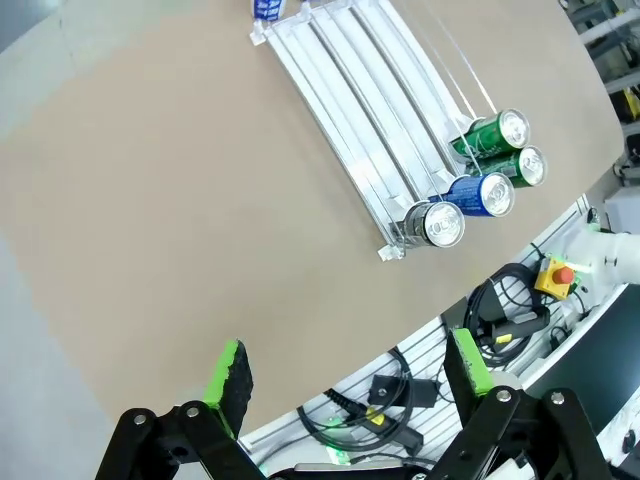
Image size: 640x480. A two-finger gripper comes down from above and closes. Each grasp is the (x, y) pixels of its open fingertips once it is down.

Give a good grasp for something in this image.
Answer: [[429, 195], [431, 253]]

